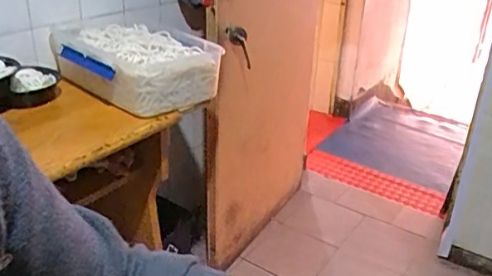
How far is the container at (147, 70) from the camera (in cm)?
129.9
